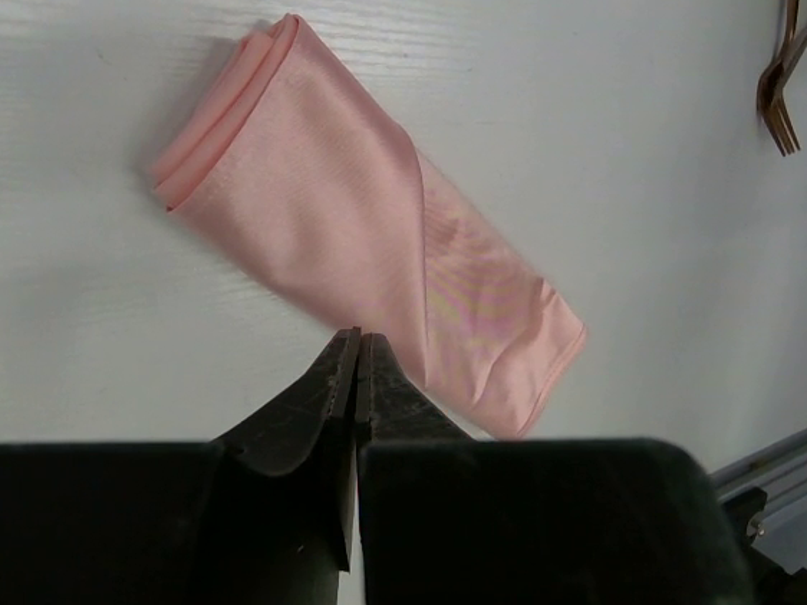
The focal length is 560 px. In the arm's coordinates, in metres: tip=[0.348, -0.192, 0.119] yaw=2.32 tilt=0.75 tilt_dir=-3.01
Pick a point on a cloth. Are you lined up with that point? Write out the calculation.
Cloth: pixel (287, 170)
Spot straight below the gripper: (262, 262)
Offset right in the image ≈ 0.011 m
Offset up in the image ≈ 0.036 m
Image right, in the arm's axes = (cos(yaw), sin(yaw)) = (cos(2.32), sin(2.32)) = (-0.681, 0.732)
Image up, in the arm's axes = (-sin(yaw), cos(yaw)) = (-0.732, -0.681)
Move = offset right * image right + offset up * image up = 0.011 * (-0.681, 0.732) + 0.036 * (-0.732, -0.681) = (-0.034, -0.016) m
New position = tip + move = (0.348, -0.192) + (-0.034, -0.016) = (0.314, -0.208) m
Distance to move = sqrt((-0.034)^2 + (-0.016)^2) = 0.038 m
Lined up (within 0.02 m)? 0.038 >= 0.02, so no
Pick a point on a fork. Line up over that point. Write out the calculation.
Fork: pixel (770, 105)
Spot straight below the gripper: (262, 262)
Offset right in the image ≈ 0.363 m
Offset up in the image ≈ 0.058 m
Image right, in the arm's axes = (cos(yaw), sin(yaw)) = (cos(2.32), sin(2.32)) = (-0.681, 0.732)
Image up, in the arm's axes = (-sin(yaw), cos(yaw)) = (-0.732, -0.681)
Move = offset right * image right + offset up * image up = 0.363 * (-0.681, 0.732) + 0.058 * (-0.732, -0.681) = (-0.290, 0.226) m
New position = tip + move = (0.348, -0.192) + (-0.290, 0.226) = (0.058, 0.034) m
Distance to move = sqrt((-0.290)^2 + 0.226^2) = 0.368 m
Lined up to begin with (within 0.02 m)? 0.368 >= 0.02, so no
